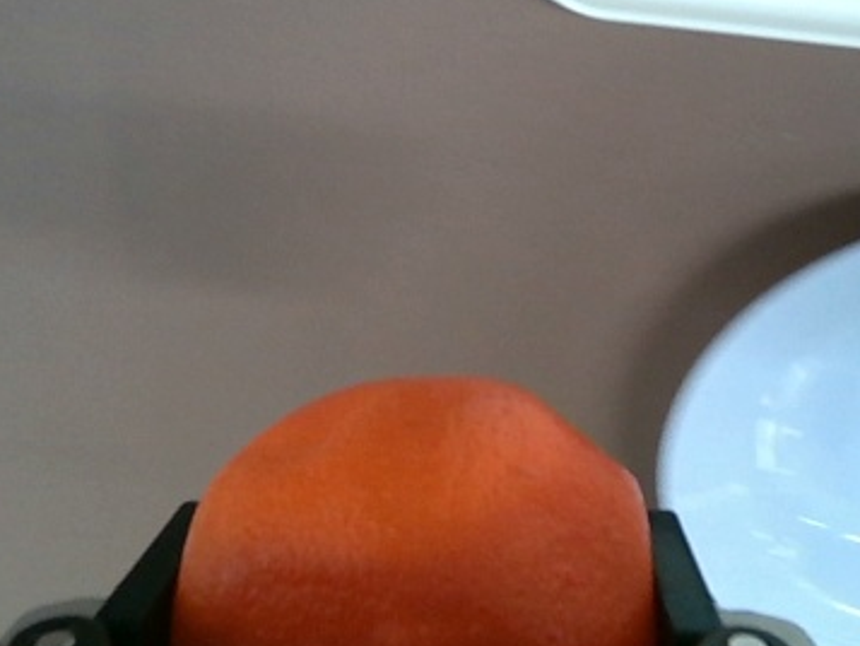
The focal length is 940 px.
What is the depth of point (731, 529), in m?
0.372
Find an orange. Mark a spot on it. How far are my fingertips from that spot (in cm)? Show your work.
Where the fingertips would meet: at (428, 577), depth ≈ 16.4 cm
Orange: at (417, 611), depth ≈ 11.4 cm
Ahead = object depth - fingertip depth = 11.4 - 16.4 = -5.0 cm
Right of the fingertips ≈ 0.2 cm
Down from the fingertips ≈ -1.5 cm
Distance = √(ahead² + right² + down²) = √((-5.0)² + 0.2² + (-1.5)²) = 5.2 cm
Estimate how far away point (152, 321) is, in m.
0.393
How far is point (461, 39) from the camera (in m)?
0.324
